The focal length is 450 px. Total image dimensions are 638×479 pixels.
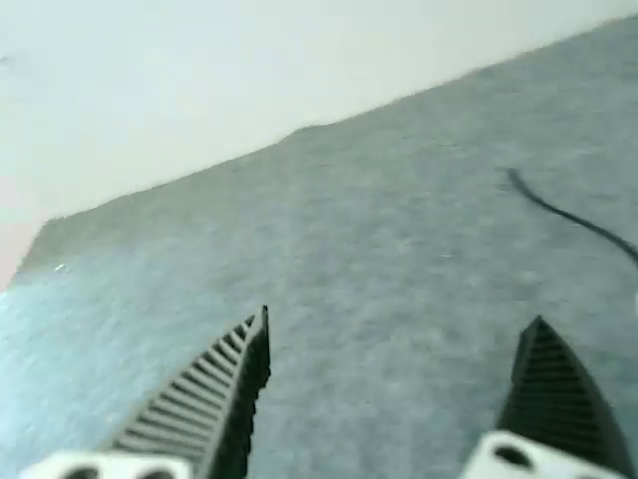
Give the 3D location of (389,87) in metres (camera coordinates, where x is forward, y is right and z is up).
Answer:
(0.479, 0.078, 0.161)

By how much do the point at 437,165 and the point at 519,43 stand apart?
0.590 ft

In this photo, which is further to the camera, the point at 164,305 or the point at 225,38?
the point at 225,38

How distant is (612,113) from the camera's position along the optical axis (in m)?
0.344

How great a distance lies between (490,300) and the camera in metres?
0.276

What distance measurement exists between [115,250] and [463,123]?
36.4 cm

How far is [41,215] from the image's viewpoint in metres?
0.567

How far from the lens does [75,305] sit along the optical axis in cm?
42.8

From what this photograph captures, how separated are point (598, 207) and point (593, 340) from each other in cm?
9.9

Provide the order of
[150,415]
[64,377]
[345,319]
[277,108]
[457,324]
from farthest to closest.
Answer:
[277,108]
[64,377]
[345,319]
[457,324]
[150,415]

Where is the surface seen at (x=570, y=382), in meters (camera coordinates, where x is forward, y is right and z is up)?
(0.091, 0.051, -0.029)

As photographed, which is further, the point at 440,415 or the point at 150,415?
the point at 440,415

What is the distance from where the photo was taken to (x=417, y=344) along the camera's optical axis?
0.901 feet

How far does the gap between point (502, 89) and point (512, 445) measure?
1.341 feet

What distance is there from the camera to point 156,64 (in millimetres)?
451

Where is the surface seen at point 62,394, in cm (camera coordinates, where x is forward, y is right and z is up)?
(35.5, -19.9, -12.2)

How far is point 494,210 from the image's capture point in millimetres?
323

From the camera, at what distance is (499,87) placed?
0.419m

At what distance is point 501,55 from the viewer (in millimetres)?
455

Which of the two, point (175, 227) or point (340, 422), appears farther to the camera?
point (175, 227)

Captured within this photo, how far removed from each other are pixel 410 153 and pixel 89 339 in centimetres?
32.3

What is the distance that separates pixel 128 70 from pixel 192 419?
1.481 ft

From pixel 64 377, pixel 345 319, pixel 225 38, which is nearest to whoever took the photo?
pixel 345 319
